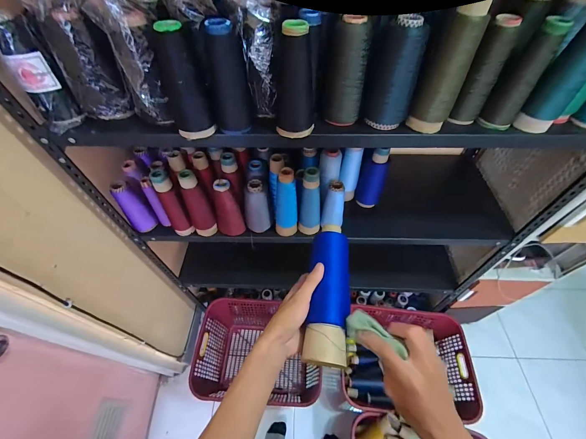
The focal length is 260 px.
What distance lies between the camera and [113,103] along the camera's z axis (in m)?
0.495

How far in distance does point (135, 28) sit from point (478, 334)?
2.105 metres

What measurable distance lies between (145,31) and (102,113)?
7.47 inches

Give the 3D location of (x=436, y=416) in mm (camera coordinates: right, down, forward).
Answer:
(176, 242, 323)

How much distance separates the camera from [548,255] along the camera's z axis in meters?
0.988

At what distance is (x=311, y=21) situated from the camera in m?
0.414

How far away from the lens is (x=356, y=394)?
116.1 centimetres

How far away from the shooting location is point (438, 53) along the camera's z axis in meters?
0.413

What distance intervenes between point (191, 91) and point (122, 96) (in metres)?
0.151

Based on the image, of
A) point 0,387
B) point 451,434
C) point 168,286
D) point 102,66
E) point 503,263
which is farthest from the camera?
point 168,286

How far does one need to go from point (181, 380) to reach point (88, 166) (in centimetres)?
120.1

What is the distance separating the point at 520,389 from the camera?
4.305ft

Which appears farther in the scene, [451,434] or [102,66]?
[102,66]

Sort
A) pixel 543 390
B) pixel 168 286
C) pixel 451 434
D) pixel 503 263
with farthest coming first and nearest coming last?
pixel 543 390 > pixel 168 286 > pixel 503 263 > pixel 451 434

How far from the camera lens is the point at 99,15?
1.268 feet

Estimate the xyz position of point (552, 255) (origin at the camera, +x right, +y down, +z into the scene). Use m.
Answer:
(0.985, 0.136, 0.996)

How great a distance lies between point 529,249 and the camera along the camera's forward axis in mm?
1030

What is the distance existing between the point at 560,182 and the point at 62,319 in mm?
1326

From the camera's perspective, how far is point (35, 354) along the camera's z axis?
0.714 meters

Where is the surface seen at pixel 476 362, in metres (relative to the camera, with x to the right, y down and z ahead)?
(1.083, 0.846, 1.549)

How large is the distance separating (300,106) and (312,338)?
403mm

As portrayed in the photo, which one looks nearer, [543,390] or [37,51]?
[37,51]
